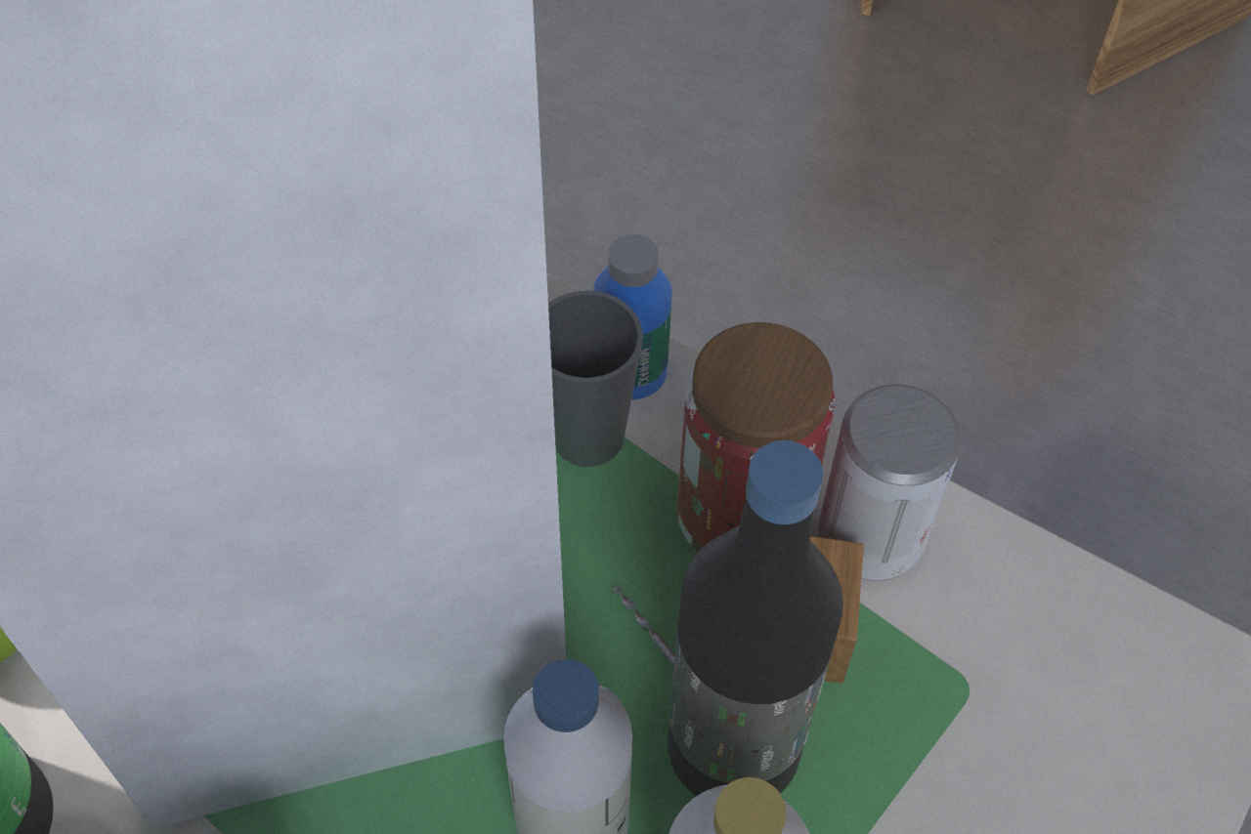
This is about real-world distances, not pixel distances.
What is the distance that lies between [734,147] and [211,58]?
201.5 cm

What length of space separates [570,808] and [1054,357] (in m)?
1.596

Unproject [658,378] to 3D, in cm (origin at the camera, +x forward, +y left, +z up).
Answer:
(100.5, -2.1, 2.5)

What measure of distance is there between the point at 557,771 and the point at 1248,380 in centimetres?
171.6

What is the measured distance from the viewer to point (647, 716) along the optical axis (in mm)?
891

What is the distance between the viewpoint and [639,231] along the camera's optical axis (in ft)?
7.549

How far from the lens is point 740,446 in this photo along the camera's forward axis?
83.1 centimetres

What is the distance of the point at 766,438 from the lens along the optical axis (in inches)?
32.24

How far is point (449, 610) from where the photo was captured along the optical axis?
73.4 centimetres

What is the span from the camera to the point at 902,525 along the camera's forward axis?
34.71 inches

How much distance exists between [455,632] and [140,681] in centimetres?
14.7

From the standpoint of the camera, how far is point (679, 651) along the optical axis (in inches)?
29.79

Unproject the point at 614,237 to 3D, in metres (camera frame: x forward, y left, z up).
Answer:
(2.294, 0.017, 0.265)

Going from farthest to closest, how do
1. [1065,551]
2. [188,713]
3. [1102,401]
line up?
[1102,401] → [1065,551] → [188,713]

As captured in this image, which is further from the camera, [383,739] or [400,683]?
[383,739]

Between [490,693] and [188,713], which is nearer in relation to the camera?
[188,713]

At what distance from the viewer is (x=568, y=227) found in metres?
2.305
